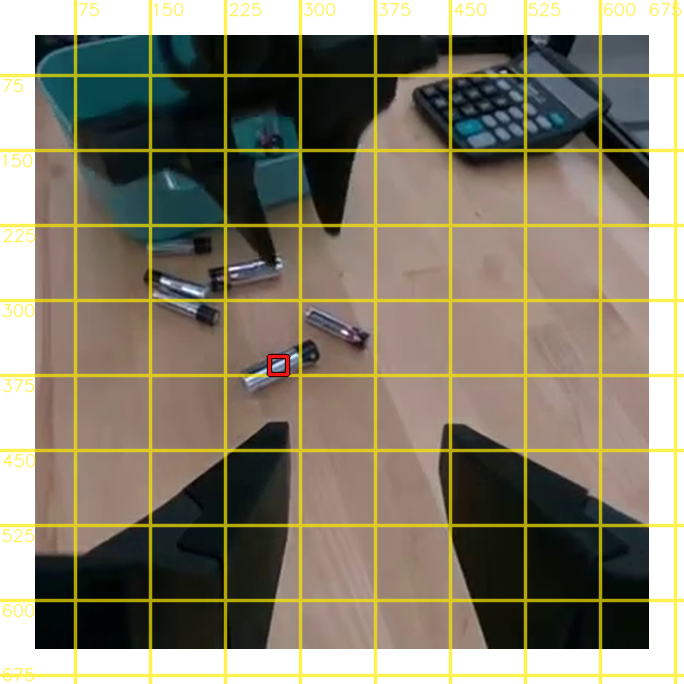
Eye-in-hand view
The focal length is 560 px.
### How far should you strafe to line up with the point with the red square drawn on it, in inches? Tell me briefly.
1.3 inches left or so.

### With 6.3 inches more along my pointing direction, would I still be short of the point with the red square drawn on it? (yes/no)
yes

